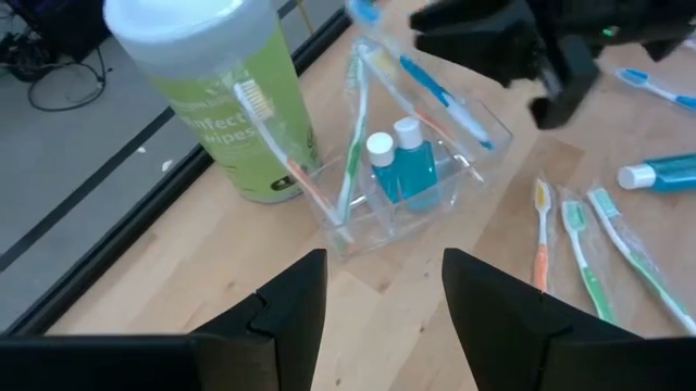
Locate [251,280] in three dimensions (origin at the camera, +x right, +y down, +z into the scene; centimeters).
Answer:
(-9.8, 8.1, 34.7)

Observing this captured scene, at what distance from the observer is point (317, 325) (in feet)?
0.294

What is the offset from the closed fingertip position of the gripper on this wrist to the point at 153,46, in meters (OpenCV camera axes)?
(-0.124, -0.108, 0.092)

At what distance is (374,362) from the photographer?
30.0cm

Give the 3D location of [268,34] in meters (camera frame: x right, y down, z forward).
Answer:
(-0.056, -0.111, 0.236)

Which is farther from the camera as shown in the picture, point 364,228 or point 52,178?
point 52,178

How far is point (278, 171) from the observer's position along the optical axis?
0.334m

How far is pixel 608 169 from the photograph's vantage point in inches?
14.15

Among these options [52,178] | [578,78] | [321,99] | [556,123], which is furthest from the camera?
[52,178]

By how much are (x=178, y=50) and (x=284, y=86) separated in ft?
0.285

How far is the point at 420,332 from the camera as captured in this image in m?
0.306

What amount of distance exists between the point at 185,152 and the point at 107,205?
1.227 ft

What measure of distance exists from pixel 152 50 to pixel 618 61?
500 millimetres

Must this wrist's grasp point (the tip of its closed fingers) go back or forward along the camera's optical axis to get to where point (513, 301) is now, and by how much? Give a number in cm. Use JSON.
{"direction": "back", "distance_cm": 3.9}

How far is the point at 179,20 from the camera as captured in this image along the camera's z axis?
0.662 feet

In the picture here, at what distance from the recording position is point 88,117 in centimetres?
167.8

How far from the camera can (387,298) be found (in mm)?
324

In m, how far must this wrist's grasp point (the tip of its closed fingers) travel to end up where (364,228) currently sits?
0.248

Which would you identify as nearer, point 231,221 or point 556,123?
point 556,123

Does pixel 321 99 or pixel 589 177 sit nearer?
pixel 589 177

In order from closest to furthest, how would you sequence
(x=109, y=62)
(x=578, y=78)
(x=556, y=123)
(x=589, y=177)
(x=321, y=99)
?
(x=578, y=78)
(x=556, y=123)
(x=589, y=177)
(x=321, y=99)
(x=109, y=62)

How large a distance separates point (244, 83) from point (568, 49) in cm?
20.1

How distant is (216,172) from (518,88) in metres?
0.373

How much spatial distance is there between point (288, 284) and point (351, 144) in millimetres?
220

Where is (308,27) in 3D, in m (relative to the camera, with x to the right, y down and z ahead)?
(-0.216, -0.872, 1.784)

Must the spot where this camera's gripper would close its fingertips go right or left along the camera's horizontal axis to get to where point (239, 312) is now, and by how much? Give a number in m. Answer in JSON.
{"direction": "left", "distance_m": 0.031}

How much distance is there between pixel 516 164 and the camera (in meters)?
0.374
